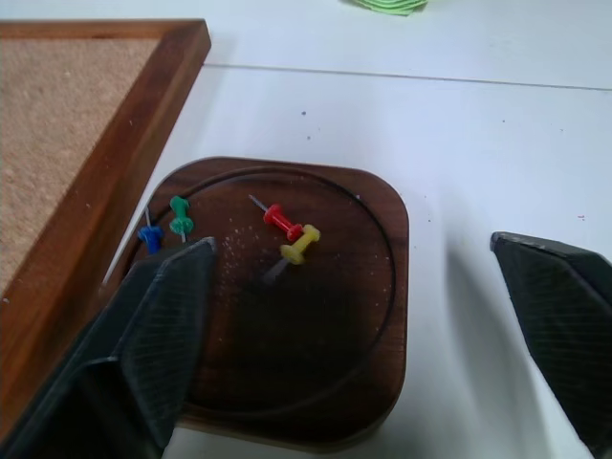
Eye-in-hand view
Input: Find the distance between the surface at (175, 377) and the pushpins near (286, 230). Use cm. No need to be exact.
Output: 7 cm.
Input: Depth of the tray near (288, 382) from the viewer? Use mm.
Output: 103 mm.
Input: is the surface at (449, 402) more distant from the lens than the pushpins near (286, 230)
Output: No.
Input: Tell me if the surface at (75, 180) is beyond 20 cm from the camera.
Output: No.
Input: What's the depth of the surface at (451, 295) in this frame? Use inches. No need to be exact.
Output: 5 in.
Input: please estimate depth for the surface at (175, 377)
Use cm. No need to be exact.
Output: 7 cm.
